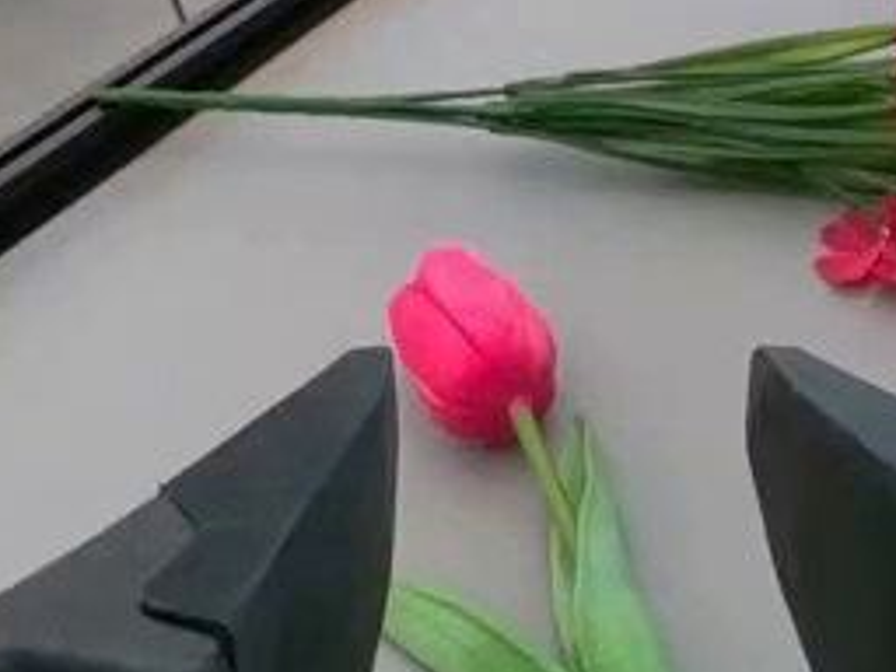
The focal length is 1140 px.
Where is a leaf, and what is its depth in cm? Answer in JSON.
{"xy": [621, 666], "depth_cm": 19.5}
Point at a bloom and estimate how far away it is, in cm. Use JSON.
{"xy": [474, 337], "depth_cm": 23.5}
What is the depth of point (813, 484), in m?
0.089
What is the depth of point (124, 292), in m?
0.303
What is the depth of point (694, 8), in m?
0.392
